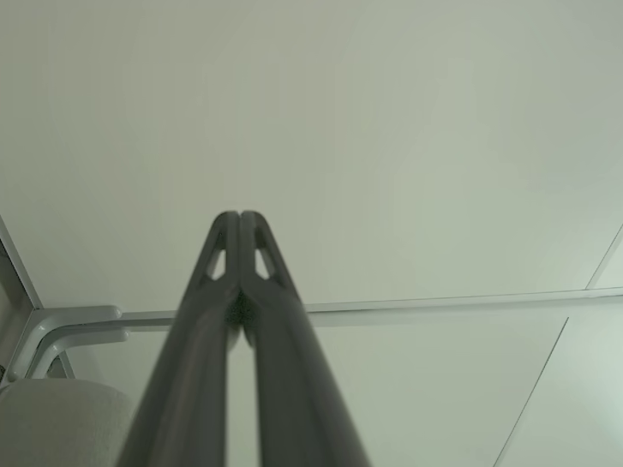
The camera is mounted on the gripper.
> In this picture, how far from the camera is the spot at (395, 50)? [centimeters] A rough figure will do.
About 59cm.
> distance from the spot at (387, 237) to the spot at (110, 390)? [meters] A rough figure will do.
About 0.55m.
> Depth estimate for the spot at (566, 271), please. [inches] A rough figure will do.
About 37in.
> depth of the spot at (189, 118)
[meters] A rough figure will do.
About 0.61m.
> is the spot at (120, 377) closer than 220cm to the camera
Yep.
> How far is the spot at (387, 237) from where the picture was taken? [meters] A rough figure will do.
About 0.81m.
